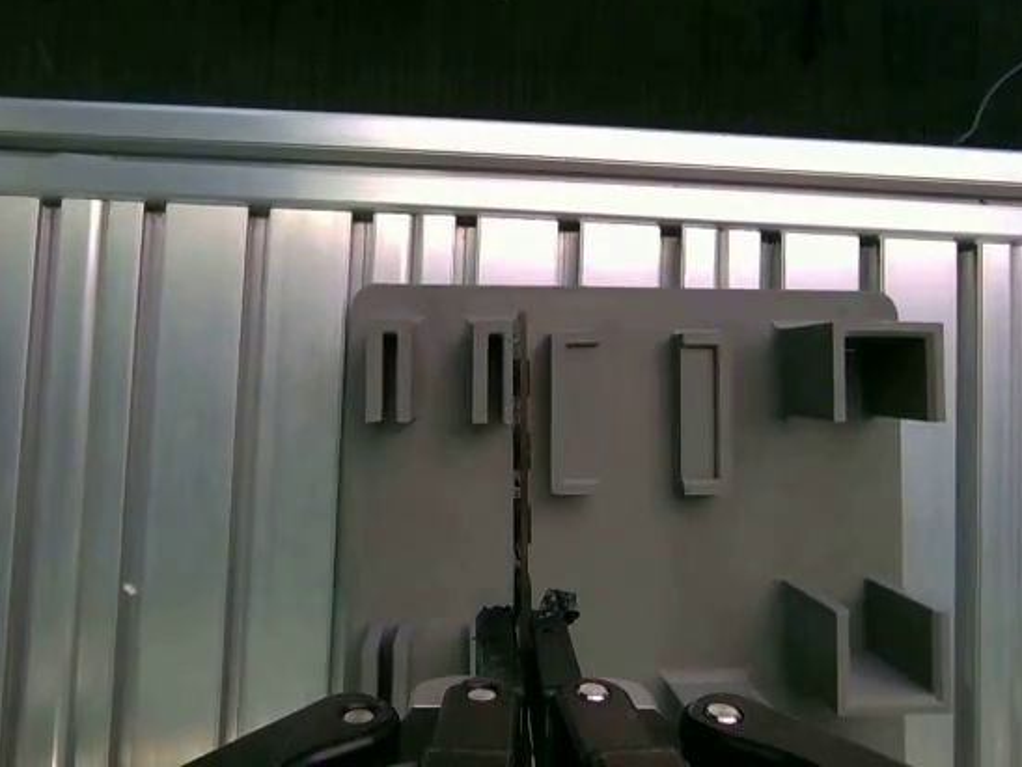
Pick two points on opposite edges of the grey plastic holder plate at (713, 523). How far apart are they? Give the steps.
True size ≈ 21.0 cm
Opposite edges: (341, 509), (900, 523)
Apparent size = √((900 - 341)² + (523 - 509)²) = 559 px
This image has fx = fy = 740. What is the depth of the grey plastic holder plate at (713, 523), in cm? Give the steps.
Depth = focal length × true size / apparent size = 740 × 21.0 / 559 = 27.8 cm
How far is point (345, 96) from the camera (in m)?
1.069
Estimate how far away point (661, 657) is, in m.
0.271
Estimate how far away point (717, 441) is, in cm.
26.6
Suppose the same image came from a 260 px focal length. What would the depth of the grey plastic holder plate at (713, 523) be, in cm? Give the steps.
Depth = focal length × true size / apparent size = 260 × 21.0 / 559 = 9.8 cm
